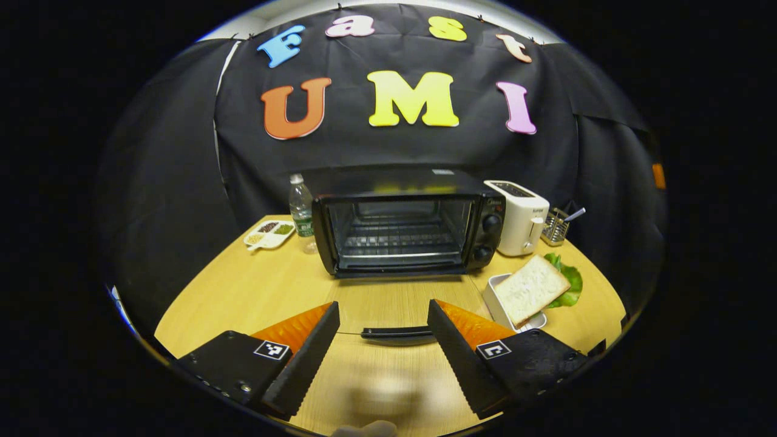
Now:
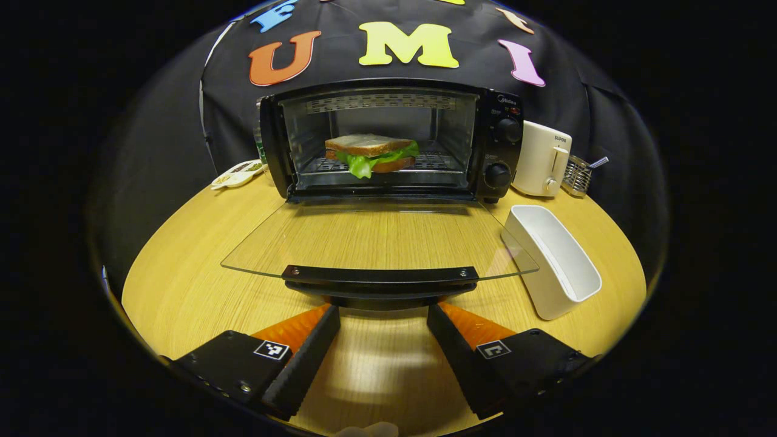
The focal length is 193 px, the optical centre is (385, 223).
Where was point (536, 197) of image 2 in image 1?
[515, 256]
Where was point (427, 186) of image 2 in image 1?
[433, 264]
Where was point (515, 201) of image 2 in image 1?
[497, 264]
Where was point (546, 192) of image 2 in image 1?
[523, 251]
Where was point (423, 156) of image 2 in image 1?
[429, 236]
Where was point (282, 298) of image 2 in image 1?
[347, 345]
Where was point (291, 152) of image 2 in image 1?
[335, 241]
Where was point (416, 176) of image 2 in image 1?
[424, 258]
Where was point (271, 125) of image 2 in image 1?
[319, 222]
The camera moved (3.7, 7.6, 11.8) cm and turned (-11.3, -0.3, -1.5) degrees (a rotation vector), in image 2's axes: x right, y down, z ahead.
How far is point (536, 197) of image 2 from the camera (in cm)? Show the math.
Match in image 1: (515, 256)
Lens distortion: too large to triangulate
Estimated depth ≈ 28.0 cm
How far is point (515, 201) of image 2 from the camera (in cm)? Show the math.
Match in image 1: (497, 264)
Lens distortion: too large to triangulate
Estimated depth ≈ 27.0 cm
